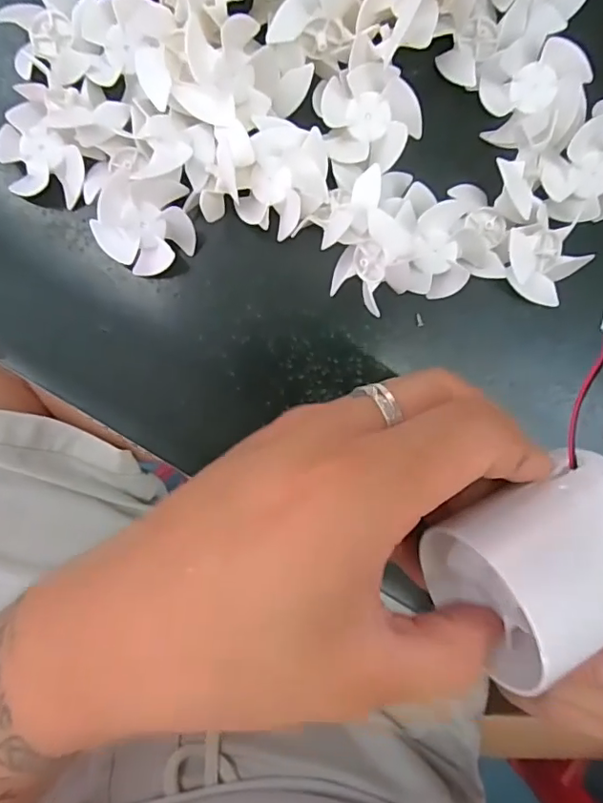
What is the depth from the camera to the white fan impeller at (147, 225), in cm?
22.6
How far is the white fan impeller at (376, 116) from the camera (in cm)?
22.1
